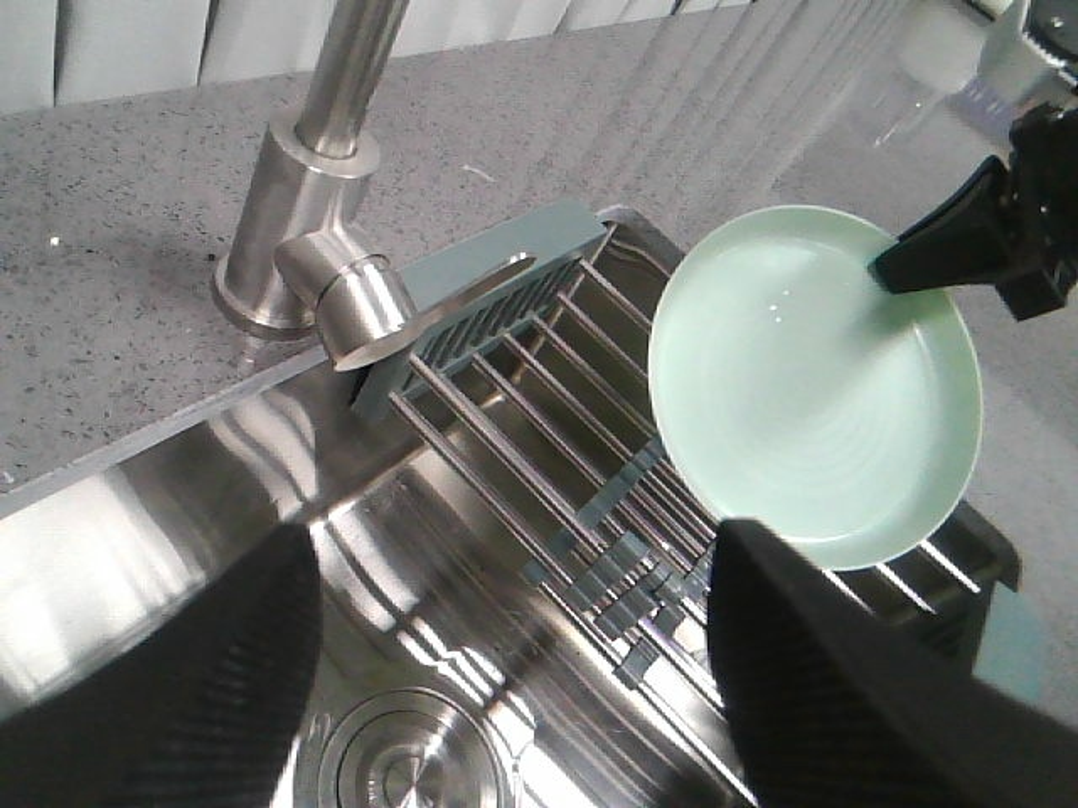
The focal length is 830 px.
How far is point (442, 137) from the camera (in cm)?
54.1
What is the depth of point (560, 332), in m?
0.571
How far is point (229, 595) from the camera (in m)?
0.093
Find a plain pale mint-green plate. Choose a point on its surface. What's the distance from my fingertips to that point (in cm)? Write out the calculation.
Where the fingertips would meet: pixel (522, 575), depth ≈ 12.0 cm
Plain pale mint-green plate: pixel (817, 394), depth ≈ 43.6 cm
Ahead = object depth - fingertip depth = 43.6 - 12.0 = 31.6 cm
Right of the fingertips ≈ 15.5 cm
Down from the fingertips ≈ -1.6 cm
Distance = √(ahead² + right² + down²) = √(31.6² + 15.5² + (-1.6)²) = 35.2 cm
